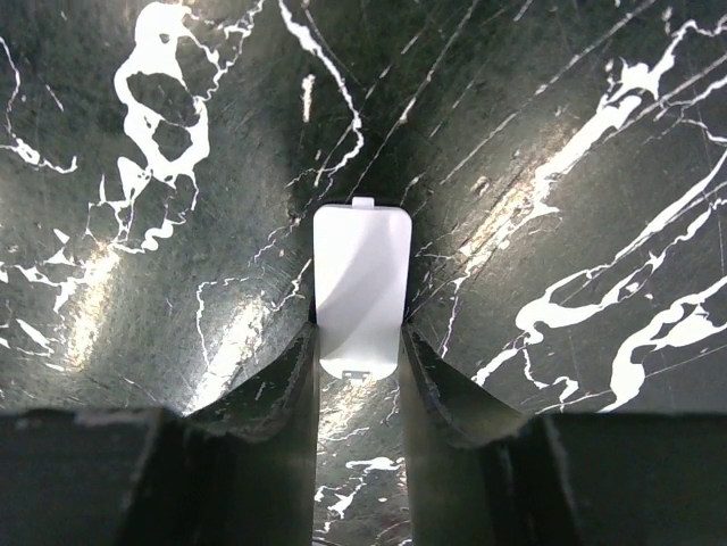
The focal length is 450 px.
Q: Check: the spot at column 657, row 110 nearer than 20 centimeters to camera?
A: Yes
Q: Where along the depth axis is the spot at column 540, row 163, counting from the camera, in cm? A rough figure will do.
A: 12 centimeters
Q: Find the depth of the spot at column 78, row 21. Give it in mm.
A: 100 millimeters
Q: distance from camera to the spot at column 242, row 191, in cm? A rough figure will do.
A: 12 centimeters
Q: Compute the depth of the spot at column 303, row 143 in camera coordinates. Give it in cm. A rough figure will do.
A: 11 centimeters
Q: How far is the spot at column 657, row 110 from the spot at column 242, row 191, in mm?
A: 108 millimeters
